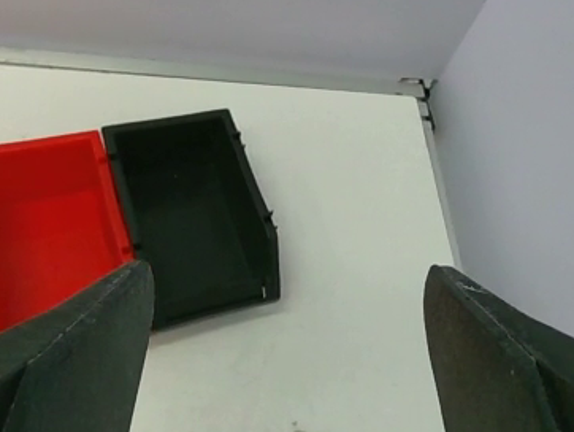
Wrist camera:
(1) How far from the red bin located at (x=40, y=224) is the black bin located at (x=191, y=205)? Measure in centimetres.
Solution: About 14.0 cm.
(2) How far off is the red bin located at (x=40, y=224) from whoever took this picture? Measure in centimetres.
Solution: Approximately 58.1 cm.
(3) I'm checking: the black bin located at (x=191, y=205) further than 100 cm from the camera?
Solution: Nope.
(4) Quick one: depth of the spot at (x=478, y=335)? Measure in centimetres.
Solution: I'd say 10.5 cm.
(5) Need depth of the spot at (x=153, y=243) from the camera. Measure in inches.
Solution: It's 23.3 in away.
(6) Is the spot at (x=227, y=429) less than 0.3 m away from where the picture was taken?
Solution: Nope.
